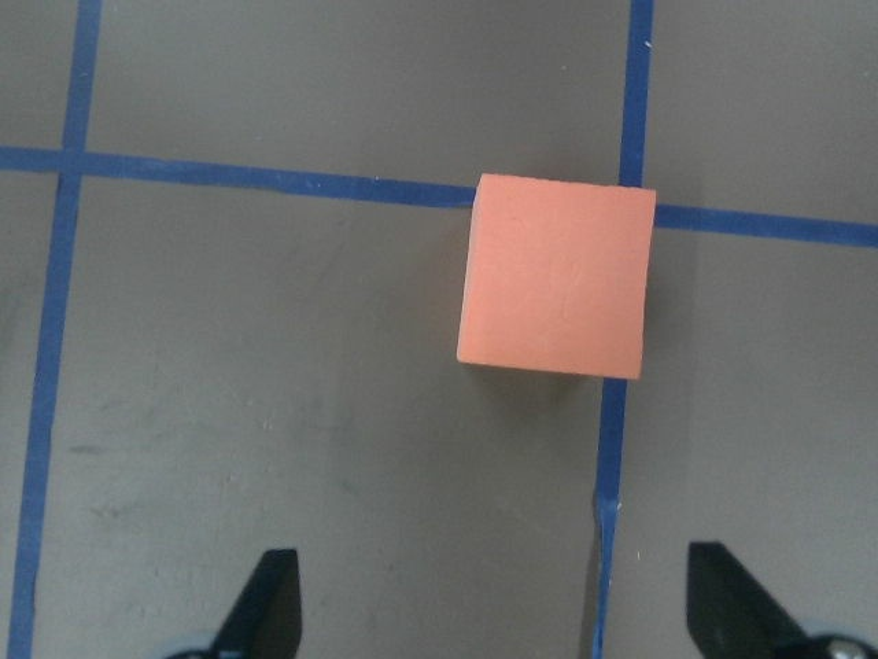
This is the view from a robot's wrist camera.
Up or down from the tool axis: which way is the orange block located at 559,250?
Up
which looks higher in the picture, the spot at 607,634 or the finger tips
The finger tips
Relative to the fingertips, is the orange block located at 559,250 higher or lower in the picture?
Higher
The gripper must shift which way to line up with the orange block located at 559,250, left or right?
Right
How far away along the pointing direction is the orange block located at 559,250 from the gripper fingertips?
Roughly 5.8 centimeters
